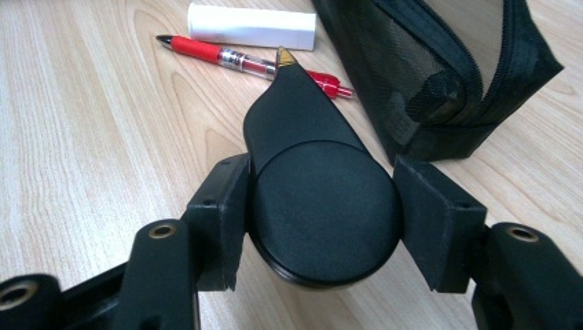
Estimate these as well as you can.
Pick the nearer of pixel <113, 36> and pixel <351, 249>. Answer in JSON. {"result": "pixel <351, 249>"}
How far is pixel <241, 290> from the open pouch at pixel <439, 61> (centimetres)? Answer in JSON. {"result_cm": 12.7}
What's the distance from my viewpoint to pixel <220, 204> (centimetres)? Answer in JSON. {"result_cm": 6.9}
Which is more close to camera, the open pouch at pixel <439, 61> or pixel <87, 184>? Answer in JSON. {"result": "open pouch at pixel <439, 61>"}
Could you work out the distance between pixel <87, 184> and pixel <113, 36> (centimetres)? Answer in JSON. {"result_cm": 13.2}
